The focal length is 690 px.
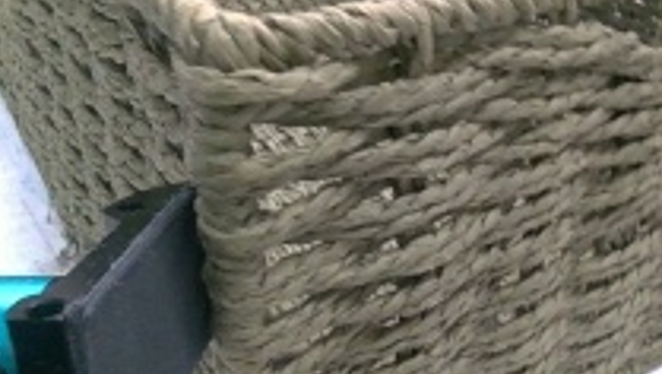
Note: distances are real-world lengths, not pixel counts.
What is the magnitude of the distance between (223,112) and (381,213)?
0.126 feet

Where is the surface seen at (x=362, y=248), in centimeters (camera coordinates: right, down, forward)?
(0.5, 1.0, 11.1)

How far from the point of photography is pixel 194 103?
81mm

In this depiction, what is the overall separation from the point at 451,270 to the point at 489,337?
20mm

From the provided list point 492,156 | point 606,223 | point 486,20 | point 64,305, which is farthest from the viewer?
point 606,223

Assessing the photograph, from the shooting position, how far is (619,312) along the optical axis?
0.159 meters

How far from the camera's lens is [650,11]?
0.375ft

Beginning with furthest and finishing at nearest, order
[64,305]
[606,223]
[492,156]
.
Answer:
1. [606,223]
2. [492,156]
3. [64,305]

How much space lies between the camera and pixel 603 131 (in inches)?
5.01

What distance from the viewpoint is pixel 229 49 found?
78mm

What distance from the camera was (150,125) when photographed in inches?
4.24

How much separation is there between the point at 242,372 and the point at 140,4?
53 millimetres

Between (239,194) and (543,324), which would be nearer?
(239,194)

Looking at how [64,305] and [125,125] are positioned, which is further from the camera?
[125,125]

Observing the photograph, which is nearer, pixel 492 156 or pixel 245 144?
pixel 245 144

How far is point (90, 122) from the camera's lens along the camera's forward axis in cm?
16.8

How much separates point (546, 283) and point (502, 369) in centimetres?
2.2

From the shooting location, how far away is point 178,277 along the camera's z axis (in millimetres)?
88

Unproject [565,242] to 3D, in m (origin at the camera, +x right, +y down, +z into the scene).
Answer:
(0.048, 0.011, 0.136)

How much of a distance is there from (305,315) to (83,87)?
0.272 feet

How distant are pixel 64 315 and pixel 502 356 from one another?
0.099m

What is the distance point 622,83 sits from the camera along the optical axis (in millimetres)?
124

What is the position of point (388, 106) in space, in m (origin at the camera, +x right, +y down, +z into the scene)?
(0.008, -0.011, 0.096)
